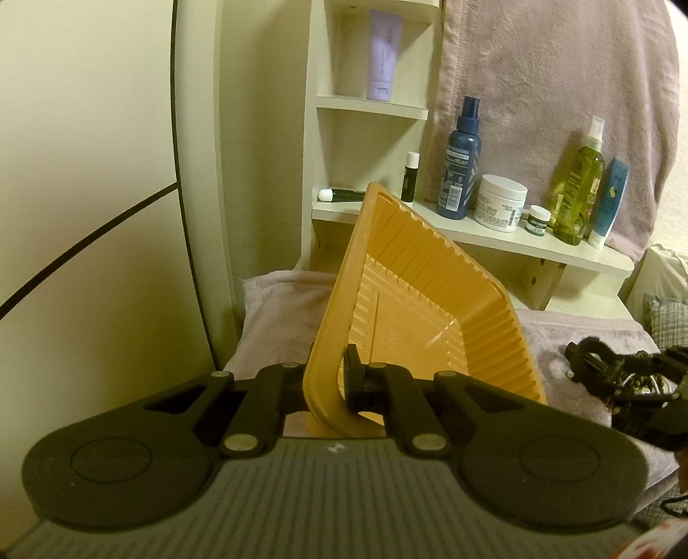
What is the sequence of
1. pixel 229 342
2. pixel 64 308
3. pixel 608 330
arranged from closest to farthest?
pixel 64 308 → pixel 608 330 → pixel 229 342

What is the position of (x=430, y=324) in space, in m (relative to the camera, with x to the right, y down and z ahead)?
(0.095, 0.053, 0.317)

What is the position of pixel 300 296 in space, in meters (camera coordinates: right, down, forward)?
(-0.045, 0.028, 0.376)

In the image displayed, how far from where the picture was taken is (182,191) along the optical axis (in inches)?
17.15

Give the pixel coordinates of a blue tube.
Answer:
(611,198)

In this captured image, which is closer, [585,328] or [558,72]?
[558,72]

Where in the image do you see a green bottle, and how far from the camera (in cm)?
[578, 185], 31.8 cm

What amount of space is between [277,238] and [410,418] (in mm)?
474

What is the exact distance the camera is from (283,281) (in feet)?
1.297

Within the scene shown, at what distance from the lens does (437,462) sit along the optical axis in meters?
0.052

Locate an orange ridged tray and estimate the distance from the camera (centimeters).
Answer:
(413, 301), 32.7 centimeters

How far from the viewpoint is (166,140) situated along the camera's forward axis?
0.370 metres

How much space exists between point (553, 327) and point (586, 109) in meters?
0.301

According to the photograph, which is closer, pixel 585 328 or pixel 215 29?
pixel 215 29

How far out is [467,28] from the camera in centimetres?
28.1

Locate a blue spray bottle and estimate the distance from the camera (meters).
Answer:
[460, 164], 0.336 meters

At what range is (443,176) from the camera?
0.361 metres

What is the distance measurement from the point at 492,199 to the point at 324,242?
0.762 feet

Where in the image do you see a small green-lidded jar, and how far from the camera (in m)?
(538, 219), 0.356 m

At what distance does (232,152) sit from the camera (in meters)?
0.443

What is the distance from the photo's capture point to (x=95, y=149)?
254 mm

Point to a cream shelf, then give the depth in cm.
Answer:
[495, 239], 34.5 cm

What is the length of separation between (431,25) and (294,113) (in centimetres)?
22.2
